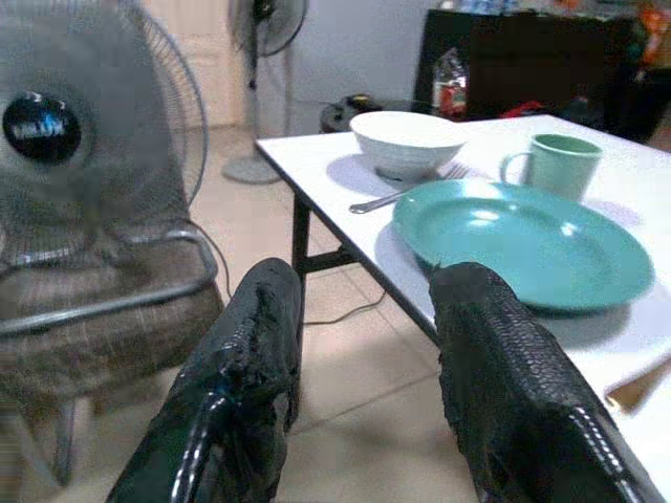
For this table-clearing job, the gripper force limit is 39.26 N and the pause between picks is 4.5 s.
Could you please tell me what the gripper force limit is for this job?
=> The gripper force limit is 39.26 N.
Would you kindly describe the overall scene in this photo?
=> A white table holds some tableware, including a teal plate, a green mug, a white bowl and a fork. Fans stand on the tiled floor to the left and in the background, and two black gripper fingers reach in from the bottom of the view.
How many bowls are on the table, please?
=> There is one bowl on the table.
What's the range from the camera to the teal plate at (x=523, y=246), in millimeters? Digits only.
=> 436
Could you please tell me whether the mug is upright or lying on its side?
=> The mug is standing upright.
